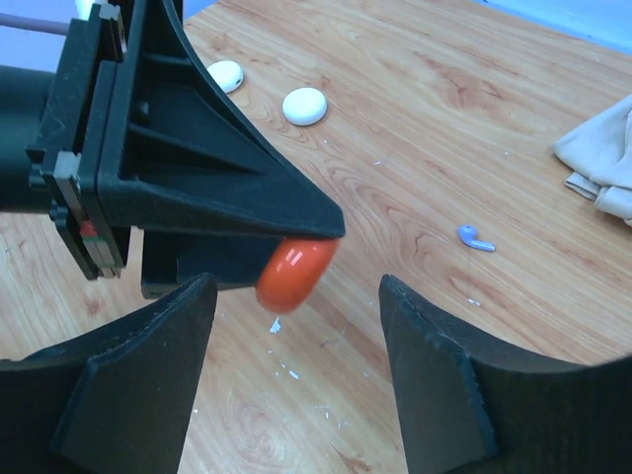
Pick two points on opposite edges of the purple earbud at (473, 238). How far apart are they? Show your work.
Real size ≈ 3.1 cm
Edges: (459, 226), (487, 251)
Size in the image = √((487 − 459)² + (251 − 226)²) = 38 px
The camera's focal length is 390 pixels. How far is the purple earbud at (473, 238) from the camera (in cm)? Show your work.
Depth = focal length × real size ÷ size in the image = 390 × 3.1 ÷ 38 = 31.8 cm
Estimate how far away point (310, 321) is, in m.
0.31
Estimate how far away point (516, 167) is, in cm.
36.4
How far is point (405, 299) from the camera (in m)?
0.12
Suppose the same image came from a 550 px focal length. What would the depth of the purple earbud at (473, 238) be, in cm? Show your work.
Depth = focal length × real size ÷ size in the image = 550 × 3.1 ÷ 38 = 44.9 cm
